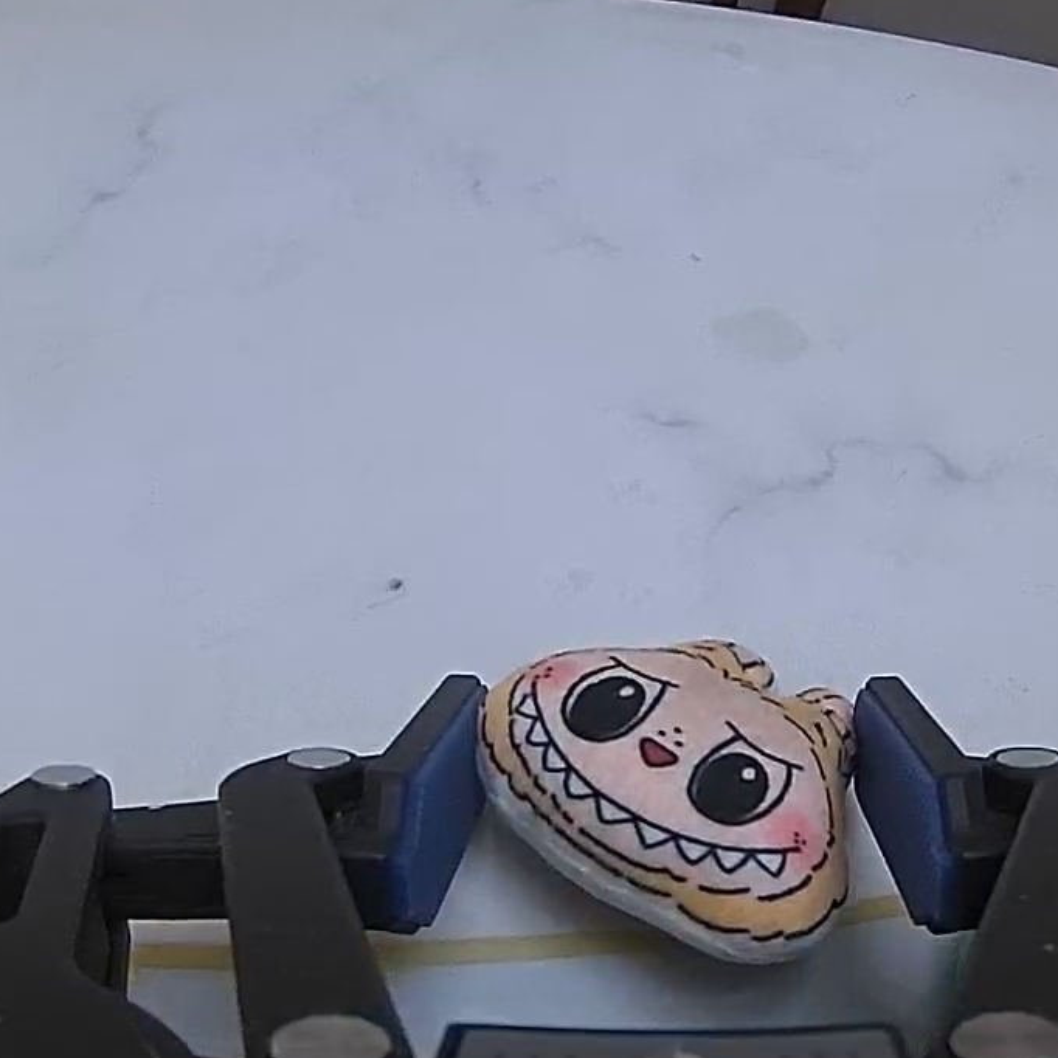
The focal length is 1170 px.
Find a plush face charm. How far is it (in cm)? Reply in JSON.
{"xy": [680, 788], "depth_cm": 12.9}
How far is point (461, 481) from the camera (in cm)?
20.9
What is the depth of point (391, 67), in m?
0.31
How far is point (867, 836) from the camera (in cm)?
16.7
